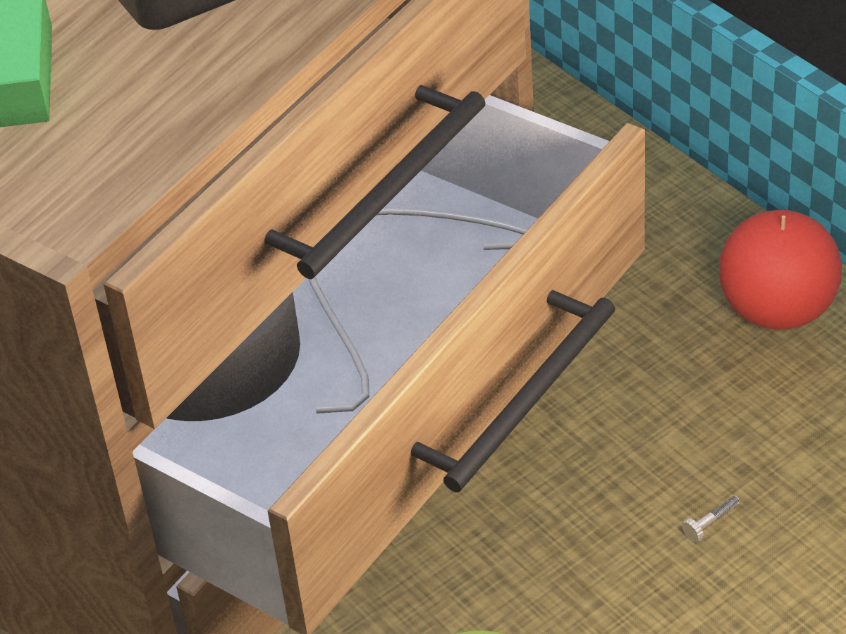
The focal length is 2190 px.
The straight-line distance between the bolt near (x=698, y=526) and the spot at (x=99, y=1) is 0.465 metres.
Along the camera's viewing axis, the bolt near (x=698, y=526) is 1.290 metres out.
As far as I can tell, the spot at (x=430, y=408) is 1.128 metres from the camera.
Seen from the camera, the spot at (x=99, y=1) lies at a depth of 1.127 metres.
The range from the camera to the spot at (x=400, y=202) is 1.334 metres.
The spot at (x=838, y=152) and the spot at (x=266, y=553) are 0.544 metres apart.
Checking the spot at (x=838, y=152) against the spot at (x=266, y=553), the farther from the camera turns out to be the spot at (x=838, y=152).
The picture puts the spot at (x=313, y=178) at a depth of 1.100 metres.
